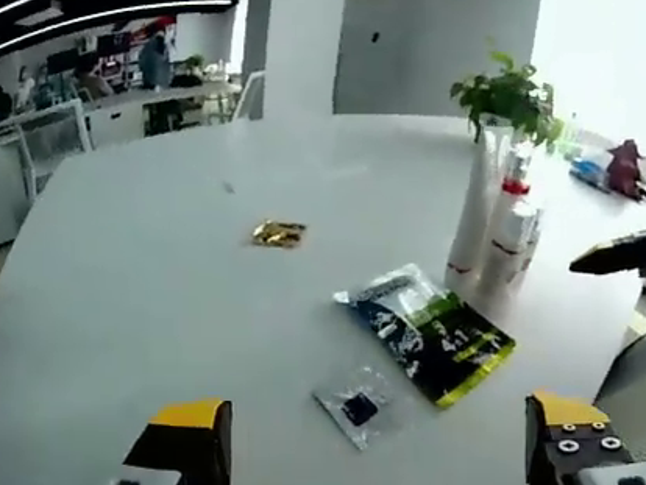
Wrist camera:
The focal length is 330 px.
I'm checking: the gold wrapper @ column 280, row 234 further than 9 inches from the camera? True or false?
True
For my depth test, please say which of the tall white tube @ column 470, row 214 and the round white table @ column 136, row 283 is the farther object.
The round white table
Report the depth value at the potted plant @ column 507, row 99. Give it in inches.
33.1 inches
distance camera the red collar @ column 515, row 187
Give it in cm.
30.3 centimeters
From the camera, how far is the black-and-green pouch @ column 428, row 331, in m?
0.292 meters
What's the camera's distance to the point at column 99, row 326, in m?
0.282 meters
